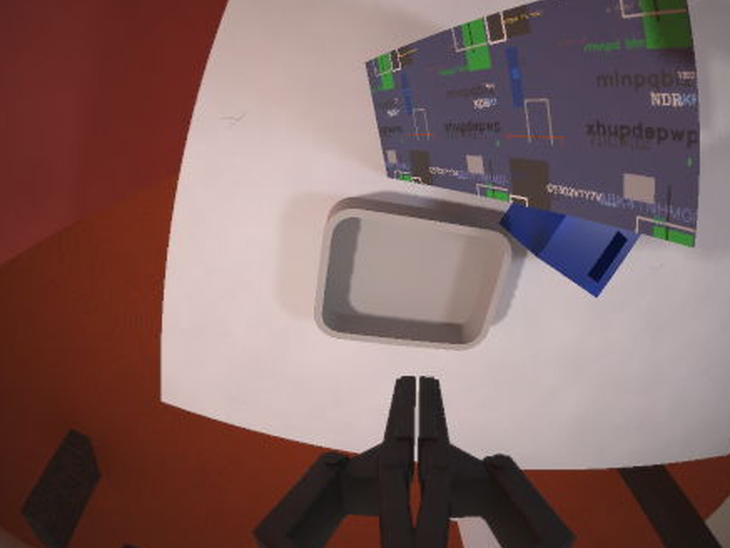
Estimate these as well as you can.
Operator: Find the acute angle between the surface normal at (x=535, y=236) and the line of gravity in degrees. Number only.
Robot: 90
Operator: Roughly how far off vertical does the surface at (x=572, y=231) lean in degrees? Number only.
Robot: 90
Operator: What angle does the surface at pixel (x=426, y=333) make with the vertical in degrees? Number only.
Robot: 1
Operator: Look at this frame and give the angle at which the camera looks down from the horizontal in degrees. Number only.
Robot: 66
